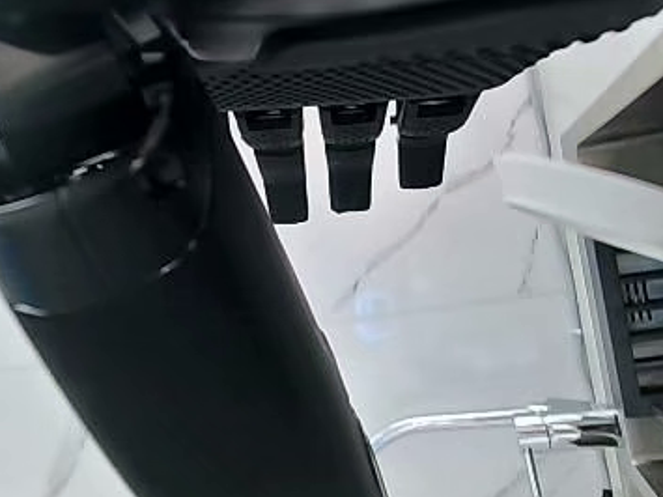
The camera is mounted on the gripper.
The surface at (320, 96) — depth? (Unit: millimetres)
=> 85 mm
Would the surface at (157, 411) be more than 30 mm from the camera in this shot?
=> yes
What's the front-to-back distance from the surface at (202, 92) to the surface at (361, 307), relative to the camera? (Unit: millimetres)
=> 695 mm
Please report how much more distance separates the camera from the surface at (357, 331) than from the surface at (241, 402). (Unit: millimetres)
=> 689 mm
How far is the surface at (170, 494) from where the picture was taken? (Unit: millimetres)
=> 76 mm
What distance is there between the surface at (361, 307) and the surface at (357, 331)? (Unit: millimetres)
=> 34 mm
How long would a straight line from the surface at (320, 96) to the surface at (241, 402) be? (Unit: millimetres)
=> 46 mm
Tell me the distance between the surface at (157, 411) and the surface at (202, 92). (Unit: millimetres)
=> 41 mm
